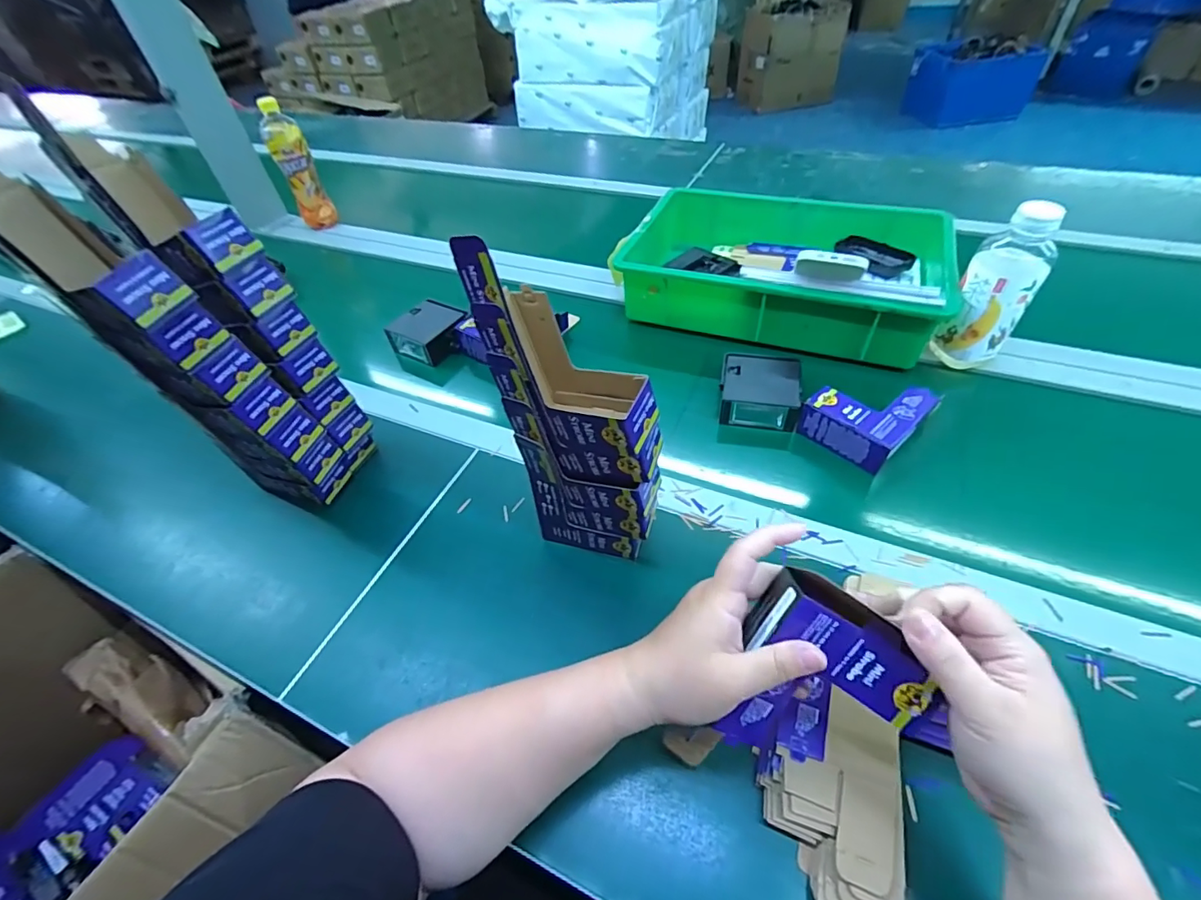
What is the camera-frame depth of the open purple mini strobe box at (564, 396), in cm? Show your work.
Edges: (476, 236), (629, 487)
Real size parallel to the image plane ≈ 20.8 cm
Size in the image = √((629 - 476)² + (487 - 236)²) = 294 px
Focal length ≈ 500 px
Depth = focal length · real size / size in the image = 500 · 20.8 / 294 = 35.4 cm
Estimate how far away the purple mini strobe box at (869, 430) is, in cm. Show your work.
Edges: (802, 407), (936, 407)
Real size parallel to the image plane ≈ 14.9 cm
Size in the image = 936 - 802 = 134 px
Depth = focal length · real size / size in the image = 500 · 14.9 / 134 = 55.6 cm
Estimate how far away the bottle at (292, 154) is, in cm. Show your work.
Edges: (262, 96), (328, 228)
Real size parallel to the image plane ≈ 28.7 cm
Size in the image = √((328 - 262)² + (228 - 96)²) = 148 px
Depth = focal length · real size / size in the image = 500 · 28.7 / 148 = 97.0 cm
